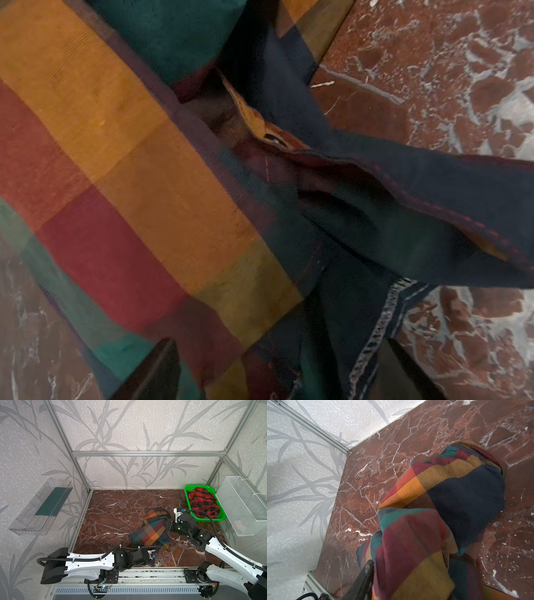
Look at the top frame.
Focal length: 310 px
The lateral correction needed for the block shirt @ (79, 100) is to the left.
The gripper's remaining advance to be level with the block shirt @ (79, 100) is 1.7 inches.
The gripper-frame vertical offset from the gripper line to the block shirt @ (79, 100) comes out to 2.6 inches up.
